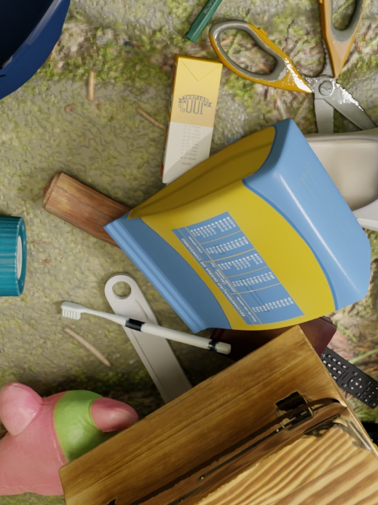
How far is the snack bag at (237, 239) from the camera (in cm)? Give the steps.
Endpoints: (169, 305), (340, 192)
Actual span ≈ 19.0 cm
Span in the image = √((340 − 169)² + (305 − 192)²) = 205 px
Focal length ≈ 670 px
Distance from the camera = focal length × actual span ÷ span in the image = 670 × 19.0 ÷ 205 = 62.1 cm
